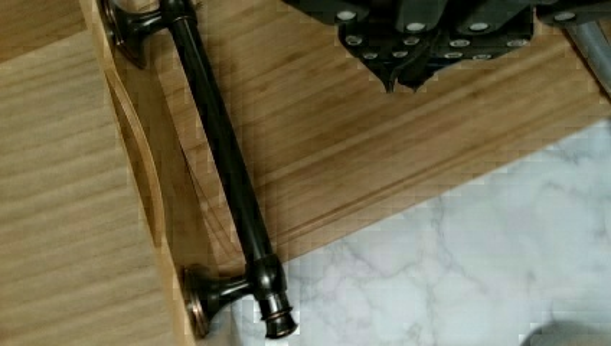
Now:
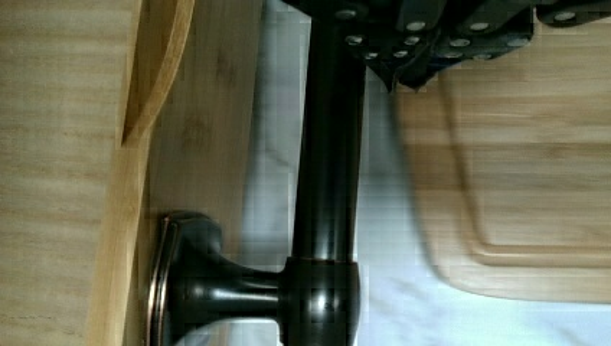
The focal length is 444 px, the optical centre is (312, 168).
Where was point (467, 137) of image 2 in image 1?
[213, 203]
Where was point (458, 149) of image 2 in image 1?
[211, 211]
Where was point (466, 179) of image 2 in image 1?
[220, 224]
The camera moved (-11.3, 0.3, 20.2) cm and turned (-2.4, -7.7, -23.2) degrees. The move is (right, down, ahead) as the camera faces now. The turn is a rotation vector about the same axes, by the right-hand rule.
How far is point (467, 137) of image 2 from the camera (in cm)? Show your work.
Match in image 1: (213, 203)
Lens distortion: small
With the camera's turn undone = (213, 203) rotated by (2.4, 7.7, 23.2) degrees = (271, 155)
Disparity in x = 271 - 467 = -196 px
Pixels from centre = 271 - 312 = -41 px
Depth = (focal length * move right - pixels from centre * move ahead) / disparity = (444 * (-11.3) - (-41) * 20.2) / (-196) = (-5017.2 - (-828.2)) / (-196) = -4189 / (-196) = 21.4 cm
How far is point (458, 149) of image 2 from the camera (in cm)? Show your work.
Match in image 1: (211, 211)
Lens distortion: small
With the camera's turn undone = (211, 211) rotated by (2.4, 7.7, 23.2) degrees = (266, 162)
Disparity in x = 266 - 458 = -192 px
Pixels from centre = 266 - 312 = -46 px
Depth = (focal length * move right - pixels from centre * move ahead) / disparity = (444 * (-11.3) - (-46) * 20.2) / (-192) = (-5017.2 - (-929.2)) / (-192) = -4088 / (-192) = 21.3 cm
